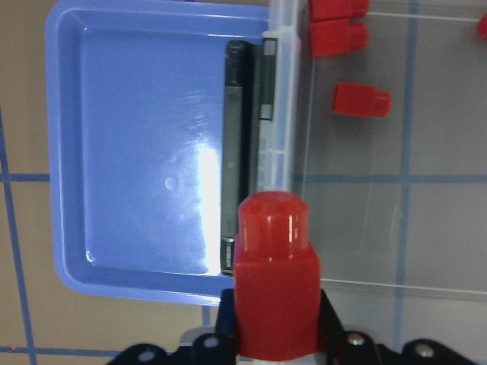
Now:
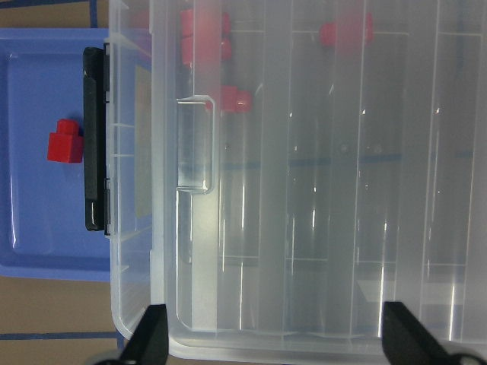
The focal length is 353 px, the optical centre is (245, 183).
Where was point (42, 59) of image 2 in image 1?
[125, 37]
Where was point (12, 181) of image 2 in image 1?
[86, 183]
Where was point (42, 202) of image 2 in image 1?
[121, 209]
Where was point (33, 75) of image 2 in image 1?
[112, 57]
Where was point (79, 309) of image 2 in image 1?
[160, 328]
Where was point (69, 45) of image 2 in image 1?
[162, 21]
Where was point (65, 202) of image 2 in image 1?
[149, 210]
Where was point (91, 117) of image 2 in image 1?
[234, 134]
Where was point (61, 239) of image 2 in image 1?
[142, 252]
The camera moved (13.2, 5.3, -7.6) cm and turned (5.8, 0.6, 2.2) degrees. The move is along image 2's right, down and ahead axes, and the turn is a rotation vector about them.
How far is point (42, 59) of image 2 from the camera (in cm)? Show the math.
Same point in image 1: (125, 37)
Lens distortion: small
Corrected for the turn = (125, 37) rotated by (-5.8, -0.6, -2.2) degrees = (120, 81)
Parallax in x = 120 - 42 = 78 px
Pixels from centre = 120 - 245 = -125 px
Depth = (focal length * move right - pixels from centre * move ahead) / parallax = (353 * 13.2 - (-125) * (-7.6)) / 78 = (4659.6 - 950) / 78 = 3709.6 / 78 = 47.6 cm
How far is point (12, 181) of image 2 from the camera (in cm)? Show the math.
Same point in image 1: (86, 183)
Lens distortion: small
Corrected for the turn = (86, 183) rotated by (-5.8, -0.6, -2.2) degrees = (81, 225)
Parallax in x = 81 - 12 = 69 px
Pixels from centre = 81 - 245 = -164 px
Depth = (focal length * move right - pixels from centre * move ahead) / parallax = (353 * 13.2 - (-164) * (-7.6)) / 69 = (4659.6 - 1246.4) / 69 = 3413.2 / 69 = 49.5 cm
